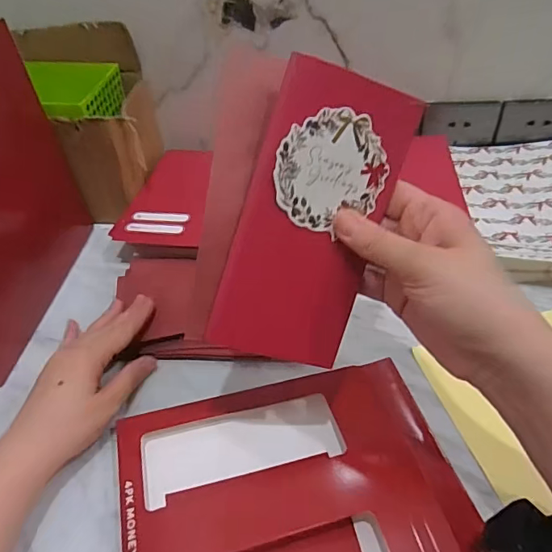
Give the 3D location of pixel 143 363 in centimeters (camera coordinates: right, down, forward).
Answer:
(-11.7, 7.6, 40.8)

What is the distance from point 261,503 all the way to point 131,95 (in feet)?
1.557

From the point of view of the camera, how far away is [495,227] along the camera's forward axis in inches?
18.50

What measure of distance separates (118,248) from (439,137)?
391 mm

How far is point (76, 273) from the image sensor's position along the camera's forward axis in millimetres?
521

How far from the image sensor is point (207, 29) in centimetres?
51.8

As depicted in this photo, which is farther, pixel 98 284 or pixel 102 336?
pixel 98 284

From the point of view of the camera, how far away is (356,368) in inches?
15.89

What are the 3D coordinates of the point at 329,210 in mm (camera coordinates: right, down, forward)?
(31, -40, 283)

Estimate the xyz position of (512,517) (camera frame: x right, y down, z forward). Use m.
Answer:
(0.134, 0.138, 0.279)

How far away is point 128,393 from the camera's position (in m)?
0.394

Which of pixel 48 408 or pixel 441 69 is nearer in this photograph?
pixel 48 408

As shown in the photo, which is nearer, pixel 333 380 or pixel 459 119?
pixel 333 380

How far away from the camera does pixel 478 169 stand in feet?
1.762

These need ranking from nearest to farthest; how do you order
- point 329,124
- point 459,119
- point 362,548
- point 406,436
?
point 329,124 < point 362,548 < point 406,436 < point 459,119

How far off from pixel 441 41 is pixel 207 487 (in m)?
0.486

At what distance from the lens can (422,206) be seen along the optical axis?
10.84 inches

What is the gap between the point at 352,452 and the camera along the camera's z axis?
354mm

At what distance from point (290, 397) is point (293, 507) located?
83 millimetres

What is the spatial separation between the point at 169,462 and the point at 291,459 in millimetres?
91

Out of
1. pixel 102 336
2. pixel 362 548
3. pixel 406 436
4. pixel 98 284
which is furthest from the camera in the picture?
pixel 98 284

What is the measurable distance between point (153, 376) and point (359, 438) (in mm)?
181

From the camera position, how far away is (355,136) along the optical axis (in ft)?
0.894
